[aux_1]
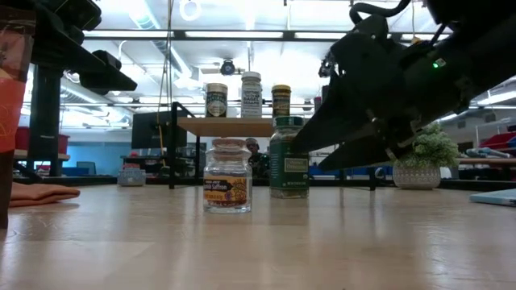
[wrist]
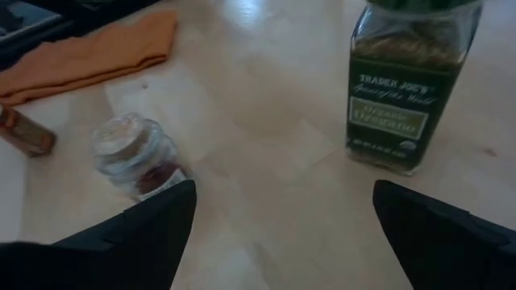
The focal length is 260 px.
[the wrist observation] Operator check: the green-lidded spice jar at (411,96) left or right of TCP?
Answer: To reach the green-lidded spice jar at (411,96), the hand has to go right.
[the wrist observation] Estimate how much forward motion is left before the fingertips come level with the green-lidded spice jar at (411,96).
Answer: The forward distance from the fingertips along the gripper's axis to the green-lidded spice jar at (411,96) is 1.6 cm.
